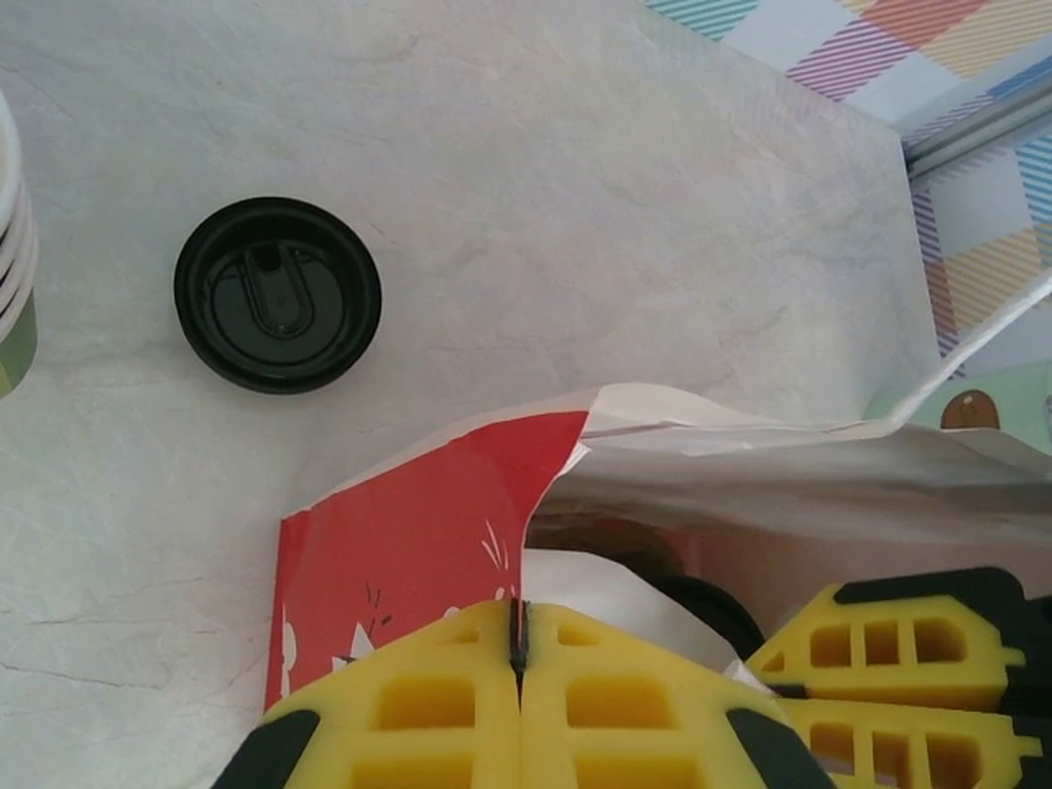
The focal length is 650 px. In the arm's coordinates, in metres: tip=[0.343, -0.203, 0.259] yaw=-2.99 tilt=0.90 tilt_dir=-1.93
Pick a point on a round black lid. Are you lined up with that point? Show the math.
Round black lid: pixel (276, 293)
Spot straight below the gripper: (239, 608)
Offset right in the image: about -0.003 m
Offset up in the image: about 0.144 m
Image right, in the arm's axes = (cos(yaw), sin(yaw)) = (cos(-2.99), sin(-2.99)) = (-0.989, -0.151)
Image up, in the arm's axes = (-sin(yaw), cos(yaw)) = (0.151, -0.989)
Move = offset right * image right + offset up * image up = -0.003 * (-0.989, -0.151) + 0.144 * (0.151, -0.989) = (0.025, -0.142) m
New position = tip + move = (0.343, -0.203) + (0.025, -0.142) = (0.368, -0.345) m
Length of the move = sqrt(0.025^2 + (-0.142)^2) = 0.144 m
Lined up (within 0.02 m)? 0.144 >= 0.02, so no
